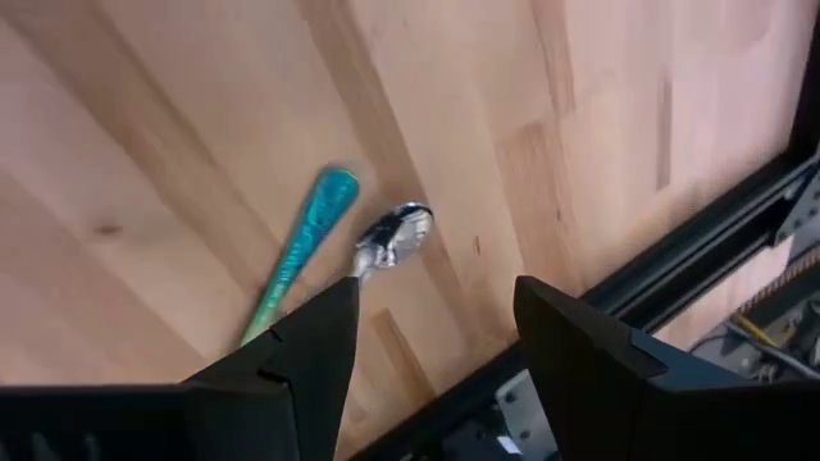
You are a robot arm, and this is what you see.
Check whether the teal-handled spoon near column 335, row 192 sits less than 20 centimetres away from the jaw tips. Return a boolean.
true
